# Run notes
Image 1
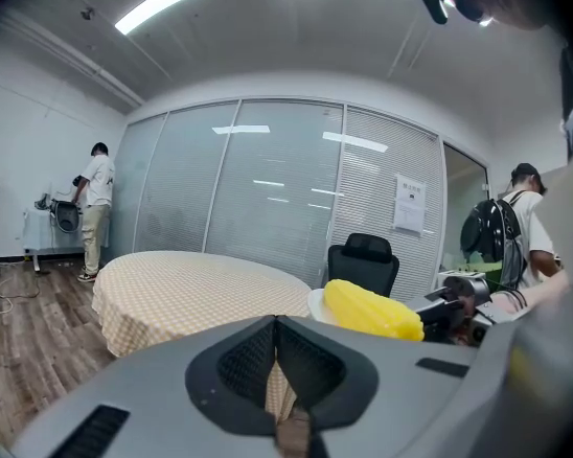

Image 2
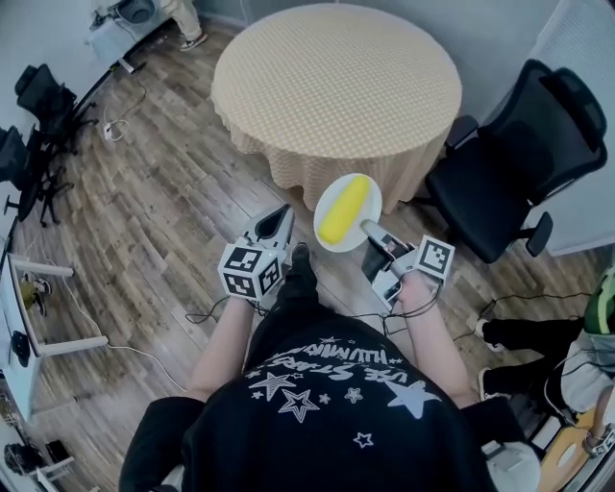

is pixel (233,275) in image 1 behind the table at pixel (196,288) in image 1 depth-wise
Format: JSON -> {"estimate": true}
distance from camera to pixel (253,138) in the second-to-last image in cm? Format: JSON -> {"estimate_cm": 139}
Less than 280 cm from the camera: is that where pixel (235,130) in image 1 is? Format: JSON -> {"estimate": true}
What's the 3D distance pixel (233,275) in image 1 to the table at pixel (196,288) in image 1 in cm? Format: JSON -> {"estimate_cm": 27}
